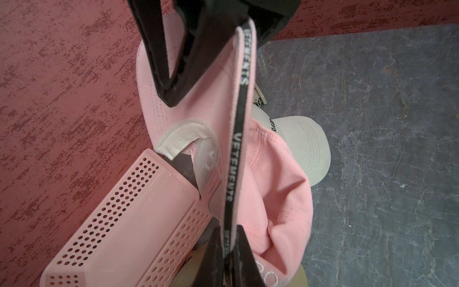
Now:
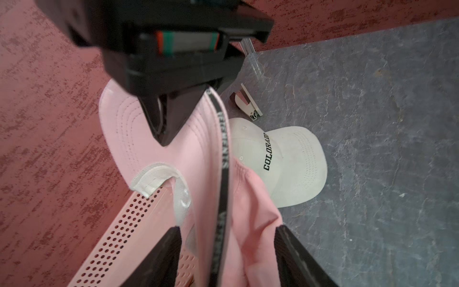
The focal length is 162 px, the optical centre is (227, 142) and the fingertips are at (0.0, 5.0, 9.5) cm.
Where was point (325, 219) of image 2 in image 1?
[325, 205]
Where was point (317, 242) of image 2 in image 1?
[316, 227]
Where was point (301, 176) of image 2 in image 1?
[304, 163]
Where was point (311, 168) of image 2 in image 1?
[315, 156]
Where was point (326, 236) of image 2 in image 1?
[326, 222]
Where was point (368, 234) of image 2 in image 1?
[367, 221]
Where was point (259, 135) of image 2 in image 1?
[266, 119]
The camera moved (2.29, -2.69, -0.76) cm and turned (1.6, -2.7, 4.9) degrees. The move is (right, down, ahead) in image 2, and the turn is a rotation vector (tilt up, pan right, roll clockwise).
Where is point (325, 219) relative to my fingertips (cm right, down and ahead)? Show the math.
In image 1: (325, 205)
Lens distortion: small
Corrected for the turn = (325, 205) rotated by (-1.6, 2.7, -4.9) degrees = (342, 203)
Shift in x = 342 - 325 = 17 px
Pixels from centre = 342 - 227 = 115 px
Depth = (focal length * move right - pixels from centre * move ahead) / shift = (162 * 2.29 - 115 * (-0.76)) / 17 = (370.98 - (-87.4)) / 17 = 458.38 / 17 = 27.0 cm
Right of the camera ~ 16.3 cm
Down from the camera ~ 12.0 cm
Offset = (right, down, depth) - fingertips = (16.3, 12.0, 27.0) - (0.0, 5.0, 9.5) = (16.3, 7.0, 17.5) cm
Between the fingers? no
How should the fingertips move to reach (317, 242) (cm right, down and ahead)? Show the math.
In image 1: (316, 227)
Lens distortion: small
Corrected for the turn = (316, 227) rotated by (-1.6, 2.7, -4.9) degrees = (335, 227)
Shift in x = 335 - 317 = 18 px
Pixels from centre = 335 - 227 = 108 px
Depth = (focal length * move right - pixels from centre * move ahead) / shift = (162 * 2.29 - 108 * (-0.76)) / 18 = (370.98 - (-82.08)) / 18 = 453.06 / 18 = 25.2 cm
Right of the camera ~ 14.1 cm
Down from the camera ~ 14.7 cm
Offset = (right, down, depth) - fingertips = (14.1, 14.7, 25.2) - (0.0, 5.0, 9.5) = (14.1, 9.7, 15.7) cm
Between the fingers? no
